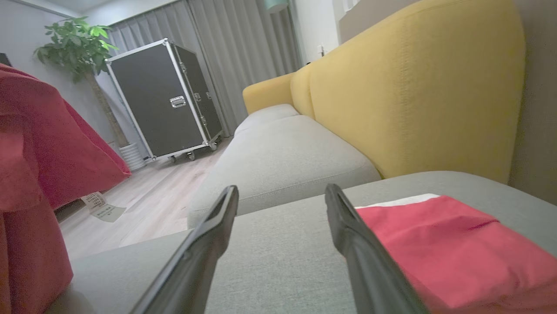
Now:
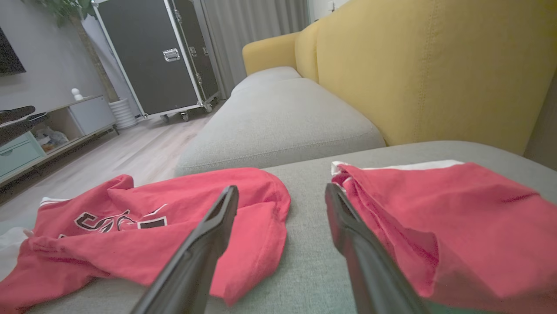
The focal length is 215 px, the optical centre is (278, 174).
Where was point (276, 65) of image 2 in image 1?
[274, 103]
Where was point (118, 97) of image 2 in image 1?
[128, 142]
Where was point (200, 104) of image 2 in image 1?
[205, 143]
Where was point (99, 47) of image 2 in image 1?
[111, 98]
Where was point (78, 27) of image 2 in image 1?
[92, 82]
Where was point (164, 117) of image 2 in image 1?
[172, 157]
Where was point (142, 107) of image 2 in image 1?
[150, 149]
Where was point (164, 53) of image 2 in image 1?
[171, 100]
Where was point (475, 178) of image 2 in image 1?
[446, 210]
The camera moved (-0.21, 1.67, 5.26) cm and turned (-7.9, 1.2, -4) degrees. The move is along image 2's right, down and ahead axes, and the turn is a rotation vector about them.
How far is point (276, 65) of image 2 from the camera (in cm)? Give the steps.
Same point in image 1: (274, 103)
Lens distortion: small
Corrected for the turn = (274, 103) rotated by (7.9, -1.2, 4) degrees = (275, 68)
Parallax in y = 68 - 65 = 3 px, too small to triangulate
Estimated depth ≈ 242.8 cm
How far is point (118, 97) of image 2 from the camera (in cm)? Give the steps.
Same point in image 1: (128, 142)
Lens distortion: small
Corrected for the turn = (128, 142) rotated by (7.9, -1.2, 4) degrees = (120, 99)
Parallax in x = 120 - 118 = 2 px, too small to triangulate
Estimated depth ≈ 277.0 cm
